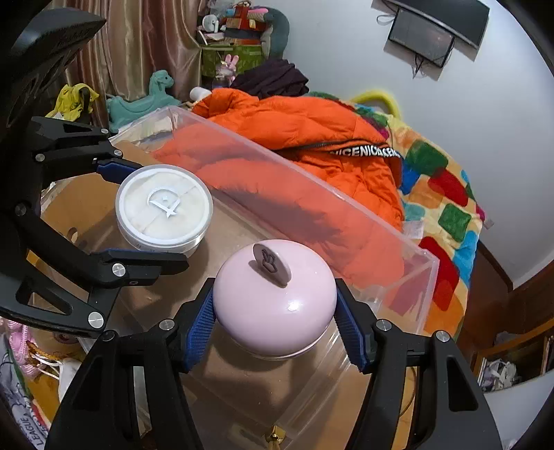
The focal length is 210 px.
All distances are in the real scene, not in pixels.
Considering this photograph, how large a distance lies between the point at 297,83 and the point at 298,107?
2.592 ft

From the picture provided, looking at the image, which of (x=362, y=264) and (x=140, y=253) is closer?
(x=140, y=253)

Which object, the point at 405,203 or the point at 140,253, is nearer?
the point at 140,253

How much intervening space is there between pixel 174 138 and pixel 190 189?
0.10 metres

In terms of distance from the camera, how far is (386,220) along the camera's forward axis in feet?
0.87

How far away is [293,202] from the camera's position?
0.15 metres

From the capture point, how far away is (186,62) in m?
1.24

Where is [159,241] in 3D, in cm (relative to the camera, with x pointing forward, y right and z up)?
(10.5, -6.2, -0.6)

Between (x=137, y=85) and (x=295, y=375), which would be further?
(x=137, y=85)

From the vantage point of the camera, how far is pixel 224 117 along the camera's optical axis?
0.26 metres

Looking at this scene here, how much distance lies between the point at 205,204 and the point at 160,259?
0.154ft

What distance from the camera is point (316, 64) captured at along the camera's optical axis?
49.88 inches

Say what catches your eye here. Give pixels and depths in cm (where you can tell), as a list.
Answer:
- wall screen [426, 35]
- pink domed jar [273, 298]: 8.6 cm
- bin [312, 194]: 13.5 cm
- white powder jar [162, 207]: 11.5 cm
- orange jacket [312, 135]: 25.2 cm

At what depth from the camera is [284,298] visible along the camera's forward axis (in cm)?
8.6

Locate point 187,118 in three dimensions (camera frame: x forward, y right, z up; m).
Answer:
(0.157, -0.074, 0.097)

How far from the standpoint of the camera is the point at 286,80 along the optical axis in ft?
2.58

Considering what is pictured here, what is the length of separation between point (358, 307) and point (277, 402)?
0.327 feet

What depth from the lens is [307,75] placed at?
137.4 centimetres
